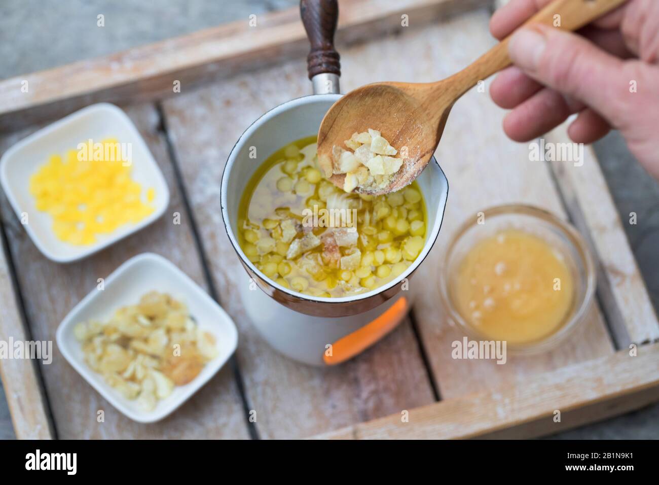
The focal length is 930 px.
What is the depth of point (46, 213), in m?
0.553
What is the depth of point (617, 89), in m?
0.415
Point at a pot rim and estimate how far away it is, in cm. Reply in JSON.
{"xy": [271, 282], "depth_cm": 41.0}
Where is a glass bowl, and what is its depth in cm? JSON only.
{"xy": [538, 230], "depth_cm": 55.1}
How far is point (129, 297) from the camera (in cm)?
55.1
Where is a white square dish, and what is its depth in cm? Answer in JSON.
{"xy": [130, 293], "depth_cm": 55.1}
